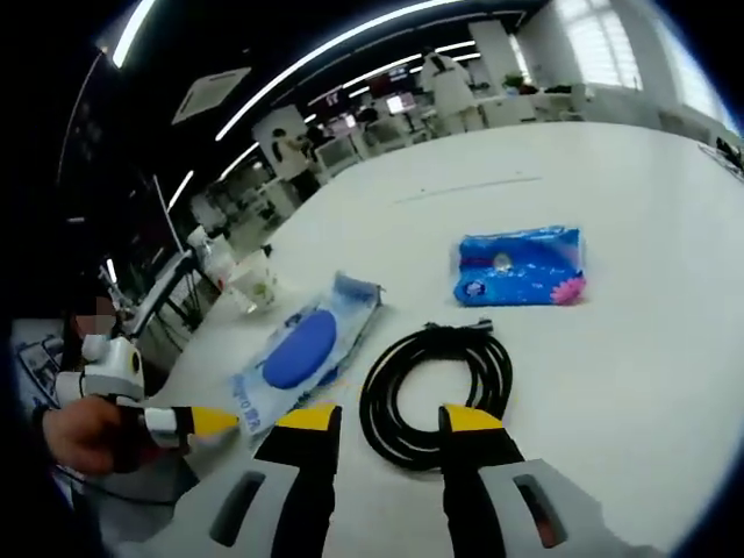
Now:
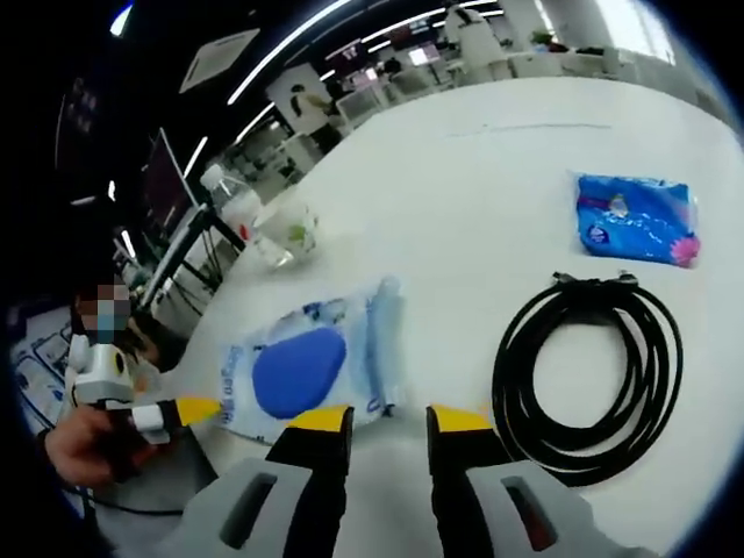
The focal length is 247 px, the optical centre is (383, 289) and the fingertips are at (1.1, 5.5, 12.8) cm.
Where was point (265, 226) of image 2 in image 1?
[237, 282]
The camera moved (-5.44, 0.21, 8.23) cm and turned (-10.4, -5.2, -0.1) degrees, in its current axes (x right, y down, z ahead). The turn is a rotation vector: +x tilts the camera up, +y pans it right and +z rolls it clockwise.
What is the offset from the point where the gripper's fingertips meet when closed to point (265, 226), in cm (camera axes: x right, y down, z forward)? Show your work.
In image 1: (237, 282)
Lens distortion: too large to triangulate
Depth by eye: about 24.9 cm
Right of the camera: about -13.3 cm
Down from the camera: about -7.2 cm
Offset = (right, down, depth) - fingertips = (-13.3, -7.2, 24.9) - (1.1, 5.5, 12.8) = (-14.4, -12.7, 12.1) cm
Between the fingers? no
